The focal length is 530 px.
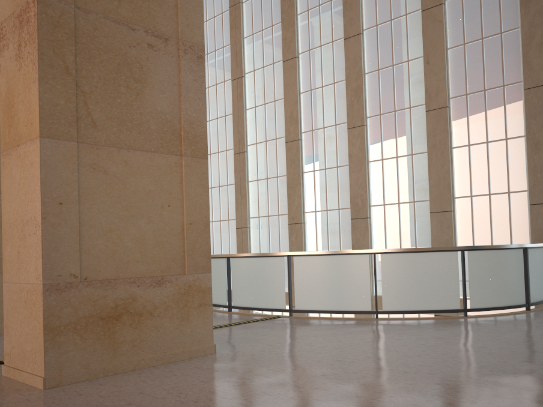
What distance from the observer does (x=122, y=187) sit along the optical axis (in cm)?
850

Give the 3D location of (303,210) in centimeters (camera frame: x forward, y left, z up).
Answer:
(2222, -135, -30)

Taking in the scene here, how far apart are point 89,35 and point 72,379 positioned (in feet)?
16.9

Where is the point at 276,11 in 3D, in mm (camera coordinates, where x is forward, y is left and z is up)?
(23867, -233, 8425)

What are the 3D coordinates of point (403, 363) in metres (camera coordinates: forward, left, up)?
(8.04, -2.04, -2.47)

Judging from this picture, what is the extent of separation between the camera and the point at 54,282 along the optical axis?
24.8ft

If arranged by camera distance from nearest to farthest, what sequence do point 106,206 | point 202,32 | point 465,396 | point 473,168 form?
point 465,396 → point 106,206 → point 202,32 → point 473,168

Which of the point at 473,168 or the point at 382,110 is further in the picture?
the point at 382,110

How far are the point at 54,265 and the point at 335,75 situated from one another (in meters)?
16.1

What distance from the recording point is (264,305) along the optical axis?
14841 mm

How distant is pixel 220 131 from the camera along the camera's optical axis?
26242 millimetres

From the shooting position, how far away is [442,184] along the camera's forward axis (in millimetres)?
17834

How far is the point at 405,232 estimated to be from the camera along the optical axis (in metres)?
18.9

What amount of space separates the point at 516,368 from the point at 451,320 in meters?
5.12

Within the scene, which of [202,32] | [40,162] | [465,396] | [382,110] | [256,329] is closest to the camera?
[465,396]

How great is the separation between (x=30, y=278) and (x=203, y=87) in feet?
14.6

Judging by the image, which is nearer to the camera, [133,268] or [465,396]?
[465,396]

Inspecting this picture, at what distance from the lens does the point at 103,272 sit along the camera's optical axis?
8135 millimetres

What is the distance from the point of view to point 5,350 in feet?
27.3

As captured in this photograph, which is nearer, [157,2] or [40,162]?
[40,162]

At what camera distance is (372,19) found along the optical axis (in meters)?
20.3

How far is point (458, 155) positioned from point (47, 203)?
45.4ft

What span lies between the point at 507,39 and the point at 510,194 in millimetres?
4840
